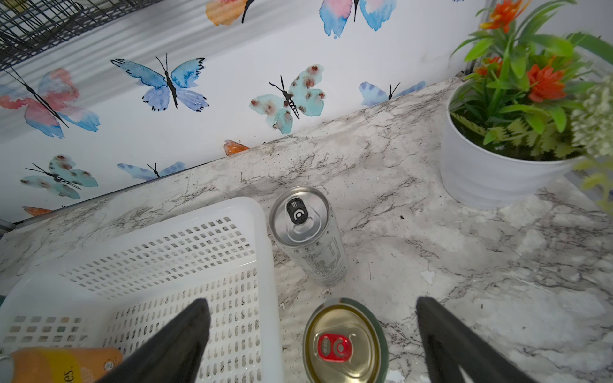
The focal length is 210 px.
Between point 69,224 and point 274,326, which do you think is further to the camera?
point 69,224

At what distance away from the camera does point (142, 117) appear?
0.408 m

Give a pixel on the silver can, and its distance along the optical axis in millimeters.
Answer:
(305, 228), 174 millimeters

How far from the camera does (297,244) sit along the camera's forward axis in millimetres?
168

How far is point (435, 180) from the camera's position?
32.4 centimetres

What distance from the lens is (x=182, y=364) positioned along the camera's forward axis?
0.083 meters

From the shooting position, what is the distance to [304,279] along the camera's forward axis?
0.971ft

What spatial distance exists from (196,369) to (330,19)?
16.36 inches

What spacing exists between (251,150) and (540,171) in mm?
431

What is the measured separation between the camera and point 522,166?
190 mm

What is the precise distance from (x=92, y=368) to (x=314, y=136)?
43.7 cm

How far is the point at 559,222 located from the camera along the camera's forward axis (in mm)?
256

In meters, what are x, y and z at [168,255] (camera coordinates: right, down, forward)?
(-0.190, 0.083, 0.292)

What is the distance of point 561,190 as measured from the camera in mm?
273

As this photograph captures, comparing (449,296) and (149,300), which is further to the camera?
(149,300)

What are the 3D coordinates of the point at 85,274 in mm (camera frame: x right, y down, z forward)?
(-302, 107, 290)

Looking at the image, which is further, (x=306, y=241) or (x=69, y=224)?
(x=69, y=224)

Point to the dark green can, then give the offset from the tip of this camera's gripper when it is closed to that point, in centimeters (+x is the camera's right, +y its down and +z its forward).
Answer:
(342, 344), offset (2.4, 5.2, 5.8)

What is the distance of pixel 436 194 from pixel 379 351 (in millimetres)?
236
